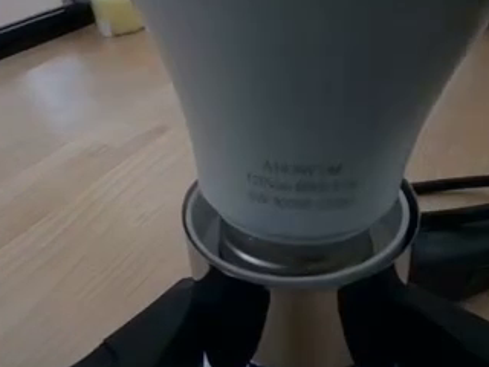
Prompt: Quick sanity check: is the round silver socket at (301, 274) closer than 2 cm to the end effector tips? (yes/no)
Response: No

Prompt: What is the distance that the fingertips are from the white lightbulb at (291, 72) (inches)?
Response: 2.6

